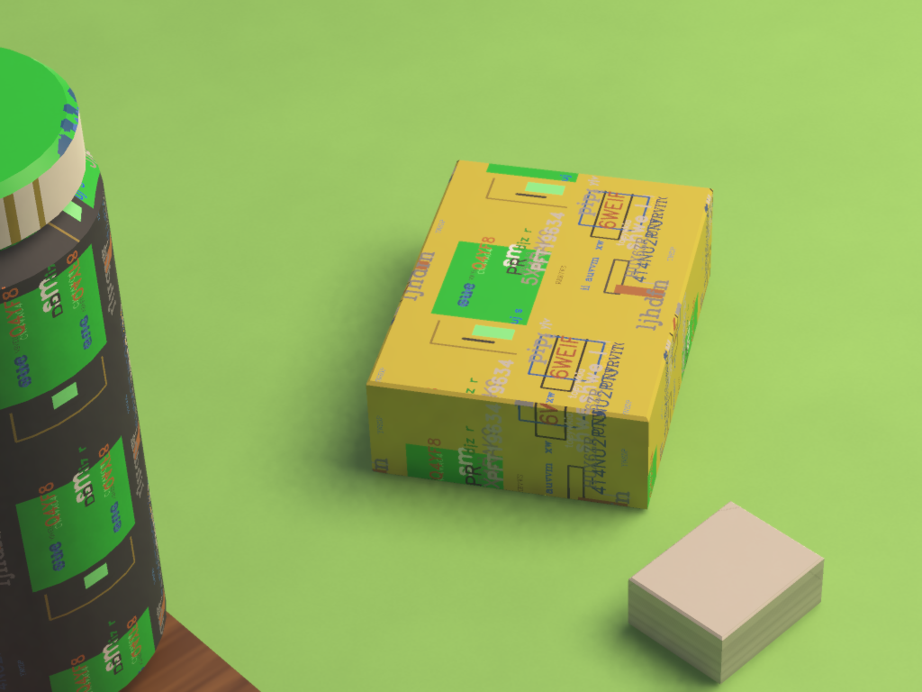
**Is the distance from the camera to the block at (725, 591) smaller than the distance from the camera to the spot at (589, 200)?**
Yep.

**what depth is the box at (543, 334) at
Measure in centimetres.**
62.8 cm or so.

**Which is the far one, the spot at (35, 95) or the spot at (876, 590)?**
Probably the spot at (876, 590).

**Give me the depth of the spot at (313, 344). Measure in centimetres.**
Estimated at 67.4 cm.

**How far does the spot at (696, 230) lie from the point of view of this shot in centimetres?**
Approximately 65.7 cm.

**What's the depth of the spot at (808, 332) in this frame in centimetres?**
Maybe 67.1 cm.

